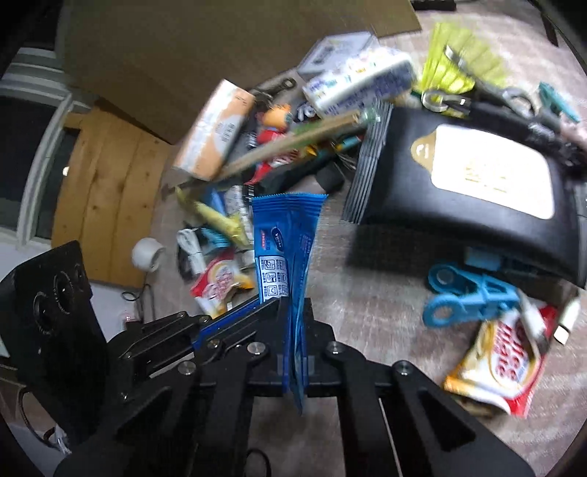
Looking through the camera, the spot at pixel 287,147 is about 5.8 in away.
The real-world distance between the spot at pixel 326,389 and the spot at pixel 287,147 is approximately 5.6 in.
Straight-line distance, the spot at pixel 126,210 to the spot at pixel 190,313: 13.2 in.
